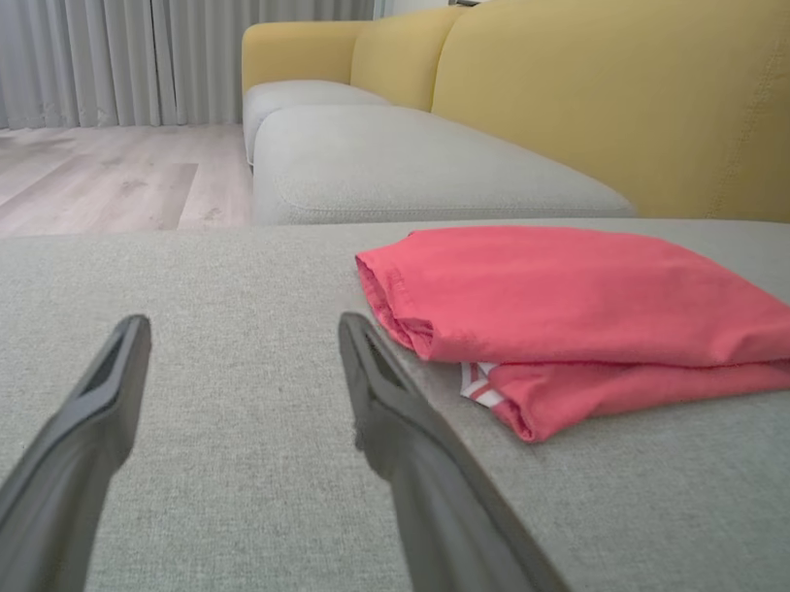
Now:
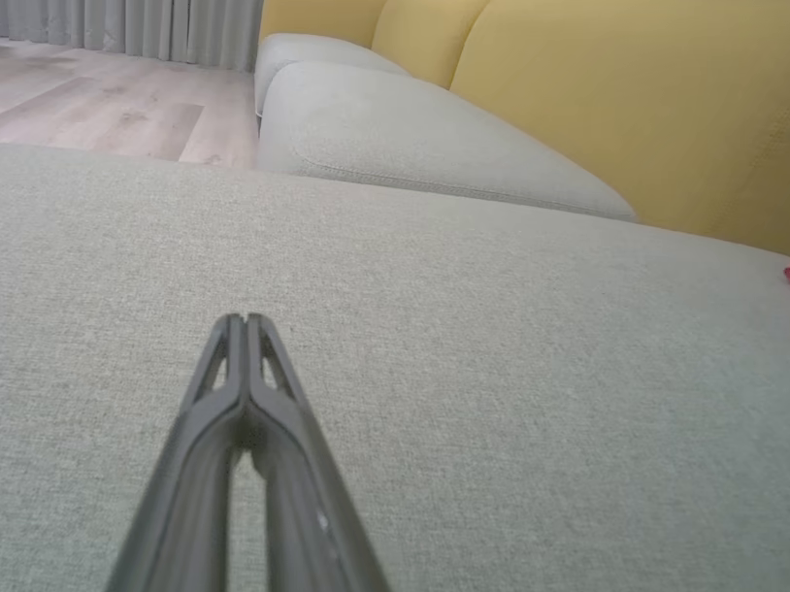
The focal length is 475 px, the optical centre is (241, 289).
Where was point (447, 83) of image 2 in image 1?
[428, 106]
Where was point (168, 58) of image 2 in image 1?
[160, 123]
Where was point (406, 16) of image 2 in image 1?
[378, 49]
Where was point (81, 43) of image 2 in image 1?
[76, 122]
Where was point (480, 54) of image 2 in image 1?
[454, 73]
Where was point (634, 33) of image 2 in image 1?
[596, 31]
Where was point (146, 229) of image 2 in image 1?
[135, 307]
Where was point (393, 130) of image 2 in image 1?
[376, 163]
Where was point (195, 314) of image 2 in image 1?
[185, 388]
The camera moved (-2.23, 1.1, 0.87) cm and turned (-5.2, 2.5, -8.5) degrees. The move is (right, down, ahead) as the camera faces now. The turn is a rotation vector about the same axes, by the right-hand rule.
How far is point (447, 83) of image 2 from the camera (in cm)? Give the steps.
Match in image 1: (428, 106)
Lens distortion: small
With the camera's turn undone = (428, 106) rotated by (5.2, -2.5, 8.5) degrees = (439, 88)
Disparity in x = 439 − 447 = -8 px, too small to triangulate
Estimated depth ≈ 160.8 cm
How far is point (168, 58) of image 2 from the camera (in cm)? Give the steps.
Match in image 1: (160, 123)
Lens distortion: small
With the camera's turn undone = (160, 123) rotated by (5.2, -2.5, 8.5) degrees = (165, 59)
Disparity in x = 165 − 168 = -3 px, too small to triangulate
Estimated depth ≈ 345.4 cm
